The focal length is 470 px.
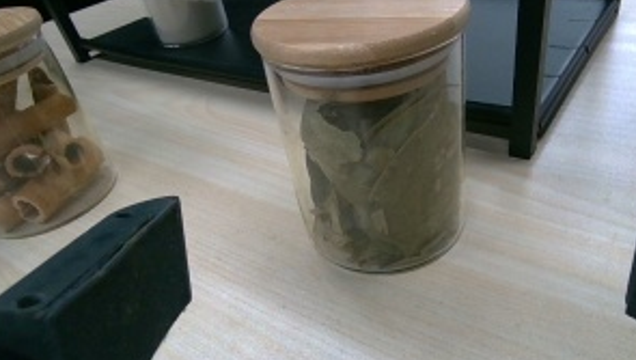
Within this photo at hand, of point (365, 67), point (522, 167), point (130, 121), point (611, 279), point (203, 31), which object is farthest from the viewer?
point (203, 31)

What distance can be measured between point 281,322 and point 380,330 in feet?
0.114

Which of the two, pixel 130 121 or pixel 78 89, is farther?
pixel 78 89

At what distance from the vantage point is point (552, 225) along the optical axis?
176 millimetres

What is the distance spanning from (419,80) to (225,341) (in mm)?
107

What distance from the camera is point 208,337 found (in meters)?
0.165

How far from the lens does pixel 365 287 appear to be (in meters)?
0.169

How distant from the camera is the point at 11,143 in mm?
211

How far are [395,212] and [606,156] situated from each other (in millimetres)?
118

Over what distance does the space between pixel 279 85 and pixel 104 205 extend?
14.2 centimetres

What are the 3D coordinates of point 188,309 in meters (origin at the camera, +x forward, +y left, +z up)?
(0.176, 0.047, -0.047)

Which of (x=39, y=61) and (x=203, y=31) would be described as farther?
(x=203, y=31)

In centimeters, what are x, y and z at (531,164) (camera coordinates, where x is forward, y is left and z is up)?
(20.8, -9.9, 0.7)

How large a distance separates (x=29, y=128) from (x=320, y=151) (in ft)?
0.460

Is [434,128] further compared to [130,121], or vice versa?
[130,121]

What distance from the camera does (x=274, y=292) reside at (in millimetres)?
176

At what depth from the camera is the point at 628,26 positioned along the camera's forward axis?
310mm

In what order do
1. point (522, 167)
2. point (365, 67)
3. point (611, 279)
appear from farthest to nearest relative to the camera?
point (522, 167)
point (611, 279)
point (365, 67)

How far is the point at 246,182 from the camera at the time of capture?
9.37 inches

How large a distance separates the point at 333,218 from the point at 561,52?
0.196 meters

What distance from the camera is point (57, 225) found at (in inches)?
9.15

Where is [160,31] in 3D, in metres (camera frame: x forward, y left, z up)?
(0.380, 0.122, 0.116)

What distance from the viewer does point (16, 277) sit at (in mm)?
210
